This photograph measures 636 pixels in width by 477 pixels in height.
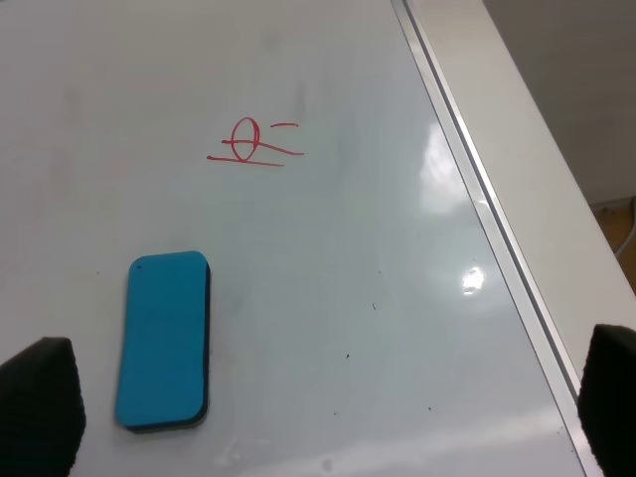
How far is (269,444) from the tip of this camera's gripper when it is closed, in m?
0.240

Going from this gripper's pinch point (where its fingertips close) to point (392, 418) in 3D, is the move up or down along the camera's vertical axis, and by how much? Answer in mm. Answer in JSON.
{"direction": "down", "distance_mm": 73}

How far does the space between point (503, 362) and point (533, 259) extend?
0.261 ft

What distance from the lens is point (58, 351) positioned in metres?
0.110

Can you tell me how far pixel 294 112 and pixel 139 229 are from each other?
161 mm

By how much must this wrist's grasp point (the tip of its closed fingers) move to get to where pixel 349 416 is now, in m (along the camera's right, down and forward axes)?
(0.014, 0.072, 0.229)

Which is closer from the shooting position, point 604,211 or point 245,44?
point 245,44

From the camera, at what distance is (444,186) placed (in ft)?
1.474

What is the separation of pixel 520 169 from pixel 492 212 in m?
0.047

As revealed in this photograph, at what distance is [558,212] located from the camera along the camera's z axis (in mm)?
428

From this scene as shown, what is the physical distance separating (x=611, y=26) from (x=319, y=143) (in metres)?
0.535

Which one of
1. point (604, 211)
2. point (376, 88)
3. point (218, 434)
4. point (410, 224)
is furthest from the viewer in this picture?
point (604, 211)

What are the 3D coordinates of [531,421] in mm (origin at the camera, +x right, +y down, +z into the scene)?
(118, 102, 343)

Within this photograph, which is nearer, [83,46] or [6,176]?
[6,176]

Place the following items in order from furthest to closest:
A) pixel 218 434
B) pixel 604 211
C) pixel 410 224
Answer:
pixel 604 211 > pixel 410 224 > pixel 218 434

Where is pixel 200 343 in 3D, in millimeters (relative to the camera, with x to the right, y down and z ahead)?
(-73, 63, 370)

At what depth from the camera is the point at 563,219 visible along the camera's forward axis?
424 mm

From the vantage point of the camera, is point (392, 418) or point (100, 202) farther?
point (100, 202)

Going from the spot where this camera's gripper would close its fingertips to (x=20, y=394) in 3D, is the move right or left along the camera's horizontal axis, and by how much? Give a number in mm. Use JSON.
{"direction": "left", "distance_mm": 50}

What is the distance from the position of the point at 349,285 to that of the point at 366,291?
0.039 feet

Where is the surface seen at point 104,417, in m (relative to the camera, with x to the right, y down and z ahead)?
(-0.126, 0.104, 0.357)

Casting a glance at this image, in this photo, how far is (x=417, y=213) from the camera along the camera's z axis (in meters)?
0.436

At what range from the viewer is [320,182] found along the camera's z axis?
45.8 centimetres

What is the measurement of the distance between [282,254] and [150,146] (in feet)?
0.513

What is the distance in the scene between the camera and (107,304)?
402mm

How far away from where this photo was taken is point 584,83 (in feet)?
2.914

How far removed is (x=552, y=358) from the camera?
1.198 ft
